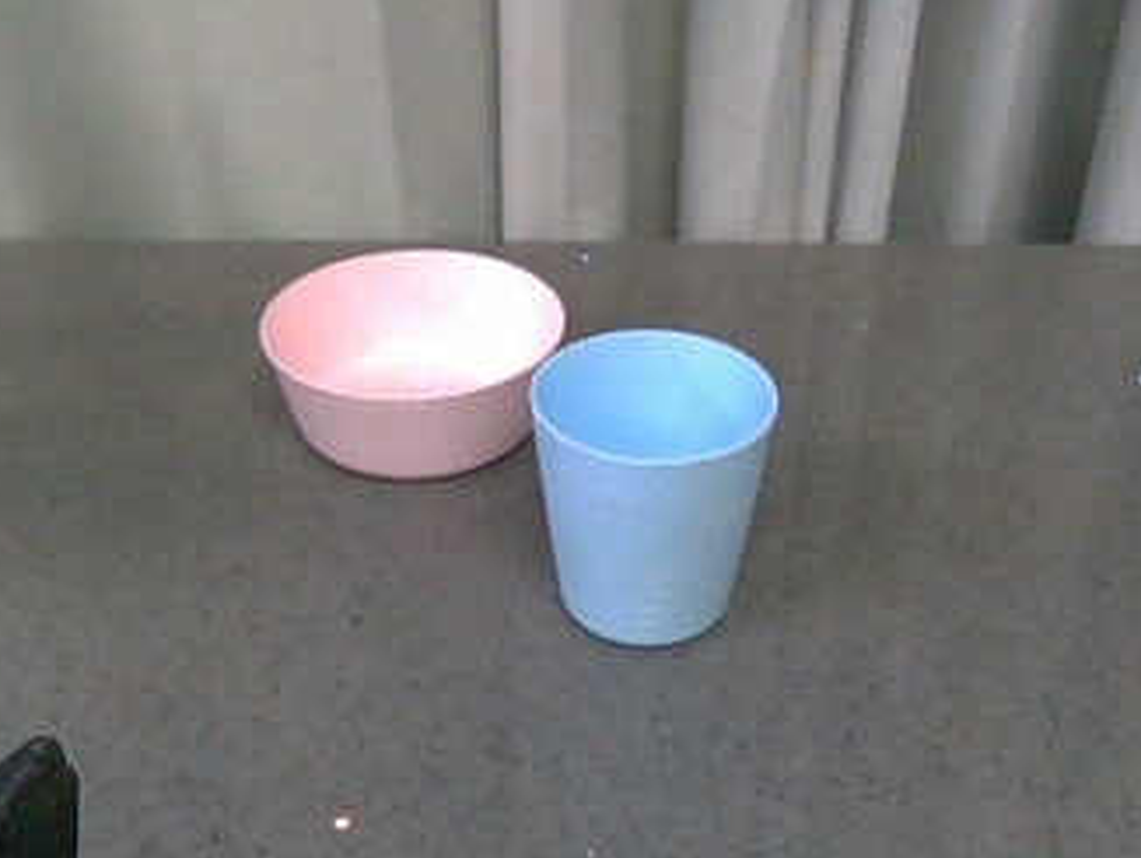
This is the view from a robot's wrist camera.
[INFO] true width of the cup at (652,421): 68 mm
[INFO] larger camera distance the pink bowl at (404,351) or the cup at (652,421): The pink bowl
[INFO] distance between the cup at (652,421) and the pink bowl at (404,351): 167 mm
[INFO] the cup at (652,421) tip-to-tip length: 103 mm
